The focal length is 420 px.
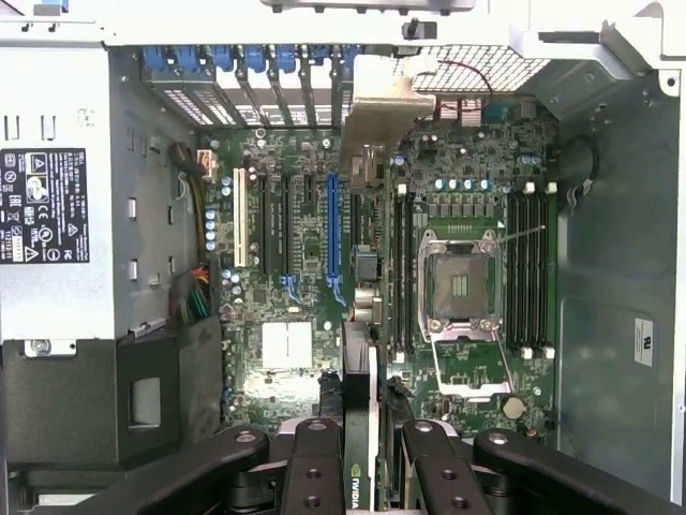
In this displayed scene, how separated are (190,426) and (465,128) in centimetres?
33.3

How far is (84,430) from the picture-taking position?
0.236 meters

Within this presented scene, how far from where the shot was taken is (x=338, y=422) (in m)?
0.116

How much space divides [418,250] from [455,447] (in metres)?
0.290

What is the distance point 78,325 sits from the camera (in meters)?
0.236

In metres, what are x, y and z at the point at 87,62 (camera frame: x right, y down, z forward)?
(-0.142, -0.111, 0.233)

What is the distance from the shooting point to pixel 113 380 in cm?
23.7

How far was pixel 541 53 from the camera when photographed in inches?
9.76

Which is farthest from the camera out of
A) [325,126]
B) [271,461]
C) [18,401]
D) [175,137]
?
[325,126]

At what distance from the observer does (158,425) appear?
0.258m

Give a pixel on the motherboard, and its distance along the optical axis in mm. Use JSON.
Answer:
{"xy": [300, 278], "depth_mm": 383}

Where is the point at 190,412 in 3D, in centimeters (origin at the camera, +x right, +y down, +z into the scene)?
(-10.5, 10.4, 29.0)

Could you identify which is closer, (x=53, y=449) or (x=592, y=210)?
(x=53, y=449)

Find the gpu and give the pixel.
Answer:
[358,472]

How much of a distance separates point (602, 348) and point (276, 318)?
26.8 centimetres

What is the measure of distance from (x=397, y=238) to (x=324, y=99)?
137mm

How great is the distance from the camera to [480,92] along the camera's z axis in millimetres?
344

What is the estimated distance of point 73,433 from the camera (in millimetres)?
236

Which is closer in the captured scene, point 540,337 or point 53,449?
point 53,449
